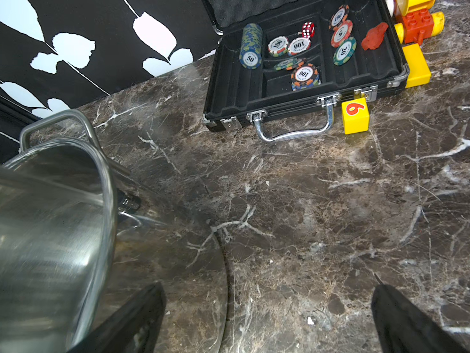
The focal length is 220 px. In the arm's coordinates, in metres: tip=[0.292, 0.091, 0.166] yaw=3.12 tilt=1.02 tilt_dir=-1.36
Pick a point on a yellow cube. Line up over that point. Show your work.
Yellow cube: pixel (354, 109)
Going straight down, the gripper lands at: (318, 299)
Offset right in the picture ≈ 0.069 m
Offset up in the picture ≈ 0.183 m
Picture right, in the arm's axes = (cos(yaw), sin(yaw)) = (cos(3.12), sin(3.12)) = (-1.000, 0.022)
Picture up, in the arm's axes = (-sin(yaw), cos(yaw)) = (-0.022, -1.000)
Move = offset right · picture right + offset up · picture up = 0.069 · (-1.000, 0.022) + 0.183 · (-0.022, -1.000) = (-0.073, -0.181) m
Goal = tip + move = (0.292, 0.091) + (-0.073, -0.181) = (0.219, -0.090) m
Length of the move = √((-0.073)² + (-0.181)²) = 0.195 m
Lined up already (within 0.02 m)? 0.195 ≥ 0.02, so no
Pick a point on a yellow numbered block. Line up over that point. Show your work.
Yellow numbered block: pixel (418, 77)
Going straight down, the gripper lands at: (318, 299)
Offset right in the picture ≈ 0.148 m
Offset up in the picture ≈ 0.217 m
Picture right, in the arm's axes = (cos(yaw), sin(yaw)) = (cos(3.12), sin(3.12)) = (-1.000, 0.022)
Picture up, in the arm's axes = (-sin(yaw), cos(yaw)) = (-0.022, -1.000)
Move = offset right · picture right + offset up · picture up = 0.148 · (-1.000, 0.022) + 0.217 · (-0.022, -1.000) = (-0.153, -0.214) m
Goal = tip + move = (0.292, 0.091) + (-0.153, -0.214) = (0.139, -0.123) m
Length of the move = √((-0.153)² + (-0.214)²) = 0.263 m
Lined up already (within 0.02 m)? 0.263 ≥ 0.02, so no
